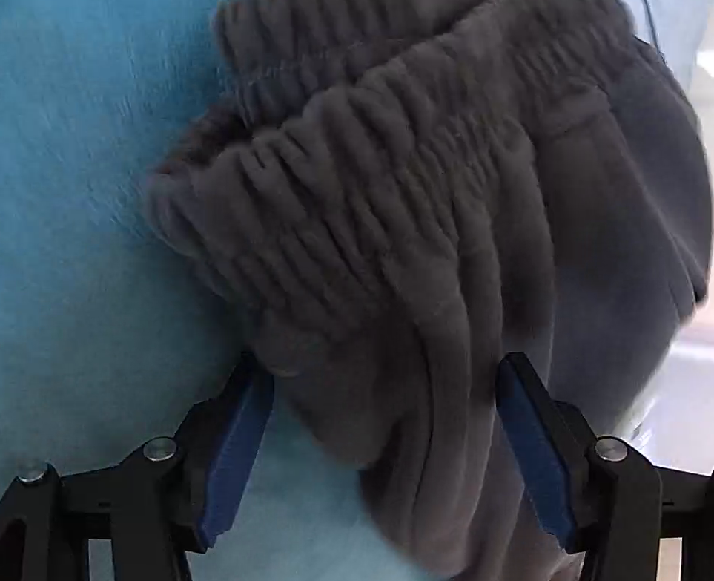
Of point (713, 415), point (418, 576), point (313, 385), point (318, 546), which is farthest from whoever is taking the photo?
point (713, 415)

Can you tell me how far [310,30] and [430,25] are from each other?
1.15 inches

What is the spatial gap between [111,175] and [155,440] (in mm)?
54

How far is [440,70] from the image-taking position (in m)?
0.09

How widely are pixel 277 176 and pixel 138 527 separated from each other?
0.221ft

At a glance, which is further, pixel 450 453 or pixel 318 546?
pixel 318 546

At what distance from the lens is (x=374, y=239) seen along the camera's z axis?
94 mm

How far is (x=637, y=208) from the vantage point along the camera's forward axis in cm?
10.7

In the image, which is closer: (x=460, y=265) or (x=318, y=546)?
(x=460, y=265)

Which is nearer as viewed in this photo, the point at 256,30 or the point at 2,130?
the point at 2,130

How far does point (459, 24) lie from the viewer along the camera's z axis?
9.3 centimetres

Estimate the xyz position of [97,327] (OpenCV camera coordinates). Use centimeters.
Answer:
(-5.5, 0.9, 8.7)

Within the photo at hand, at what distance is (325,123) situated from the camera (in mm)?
88

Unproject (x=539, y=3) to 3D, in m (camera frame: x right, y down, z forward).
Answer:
(0.048, -0.075, 0.097)

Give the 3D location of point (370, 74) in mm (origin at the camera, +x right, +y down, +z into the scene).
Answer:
(3, -45, 89)

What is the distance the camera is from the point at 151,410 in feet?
0.33

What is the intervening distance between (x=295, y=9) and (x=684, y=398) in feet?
10.40

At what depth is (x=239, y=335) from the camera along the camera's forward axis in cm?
11.7

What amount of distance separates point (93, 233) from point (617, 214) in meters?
0.13

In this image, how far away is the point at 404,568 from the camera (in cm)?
20.8

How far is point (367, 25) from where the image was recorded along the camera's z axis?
0.298ft

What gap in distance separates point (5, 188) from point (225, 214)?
0.05 metres

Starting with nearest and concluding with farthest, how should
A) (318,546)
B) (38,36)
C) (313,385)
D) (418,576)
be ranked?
(38,36) → (313,385) → (318,546) → (418,576)
